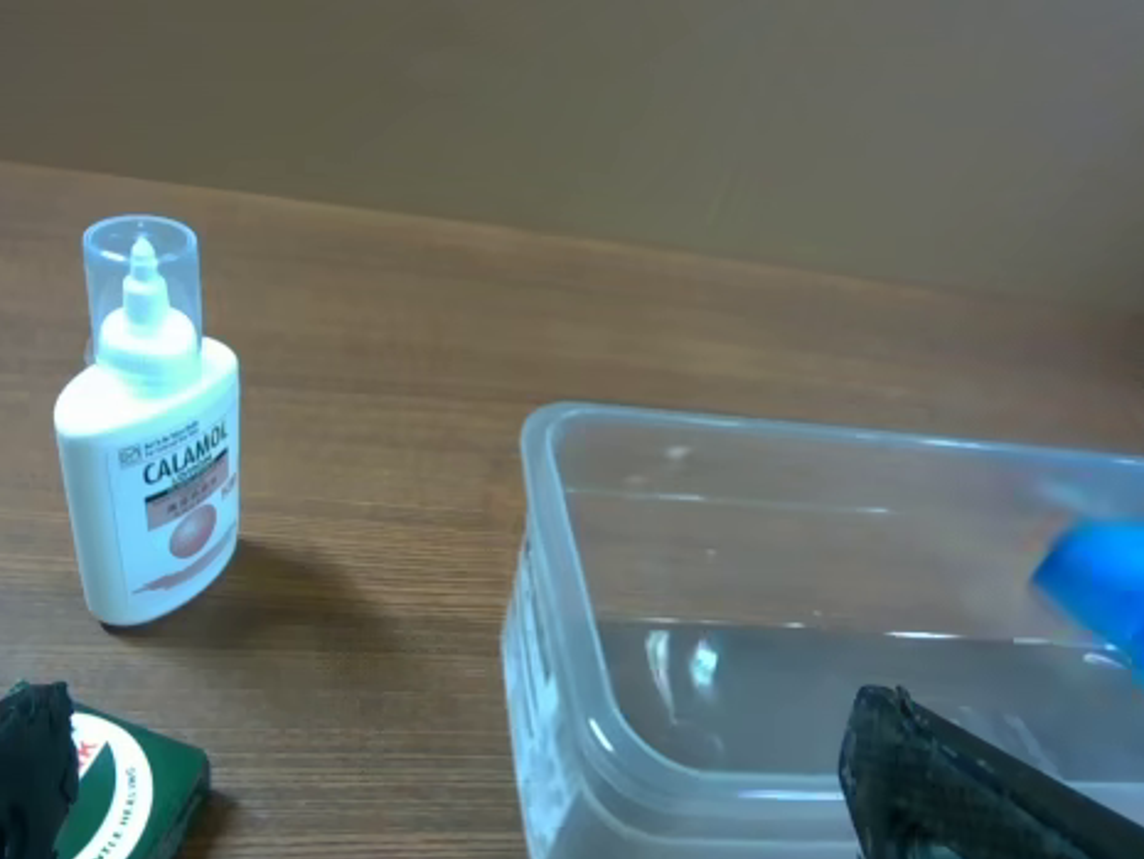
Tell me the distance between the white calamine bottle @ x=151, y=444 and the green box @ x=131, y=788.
3.7 in
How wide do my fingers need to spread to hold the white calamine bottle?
2.2 in
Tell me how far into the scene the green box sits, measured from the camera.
8.3 in
